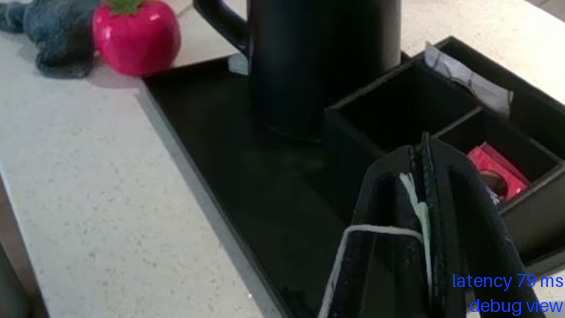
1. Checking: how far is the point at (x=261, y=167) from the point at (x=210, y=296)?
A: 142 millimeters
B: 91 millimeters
A
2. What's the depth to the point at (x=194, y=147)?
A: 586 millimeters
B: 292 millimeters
A
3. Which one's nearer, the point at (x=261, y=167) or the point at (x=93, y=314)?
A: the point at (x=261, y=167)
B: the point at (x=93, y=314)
B
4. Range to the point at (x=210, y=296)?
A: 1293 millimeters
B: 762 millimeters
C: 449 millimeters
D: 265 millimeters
C
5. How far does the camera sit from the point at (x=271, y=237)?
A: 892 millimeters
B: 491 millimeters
B
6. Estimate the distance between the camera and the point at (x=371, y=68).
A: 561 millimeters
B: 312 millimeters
A
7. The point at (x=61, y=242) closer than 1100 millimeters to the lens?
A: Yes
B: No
A
